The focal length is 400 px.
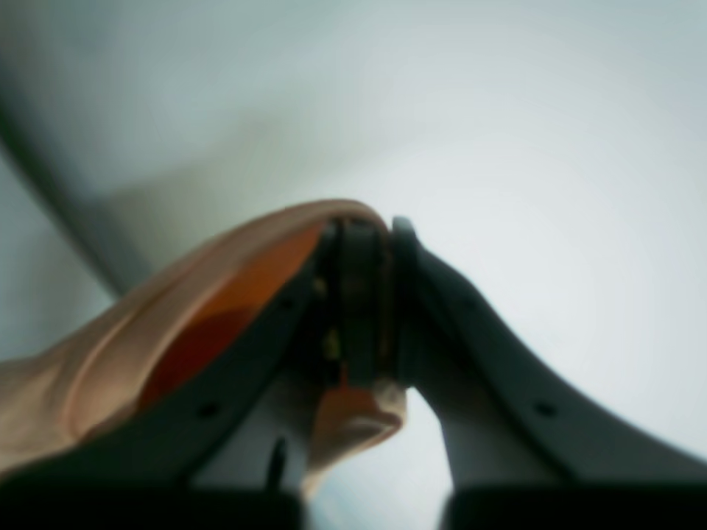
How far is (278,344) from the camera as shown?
0.074 m

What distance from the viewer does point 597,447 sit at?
50 mm

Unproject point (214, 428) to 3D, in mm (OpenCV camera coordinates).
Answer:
(-19, 23, 57)

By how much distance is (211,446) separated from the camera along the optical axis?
0.177 feet

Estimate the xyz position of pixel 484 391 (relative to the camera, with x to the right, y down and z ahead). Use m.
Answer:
(0.021, 0.020, 0.062)

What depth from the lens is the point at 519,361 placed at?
0.216 feet

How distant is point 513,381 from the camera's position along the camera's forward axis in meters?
0.062

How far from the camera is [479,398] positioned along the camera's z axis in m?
0.065

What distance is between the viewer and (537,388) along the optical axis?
0.060 metres

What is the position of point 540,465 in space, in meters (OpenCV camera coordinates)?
(0.024, 0.026, 0.050)

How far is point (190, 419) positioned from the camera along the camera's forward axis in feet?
0.193

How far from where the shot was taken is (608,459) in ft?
0.157
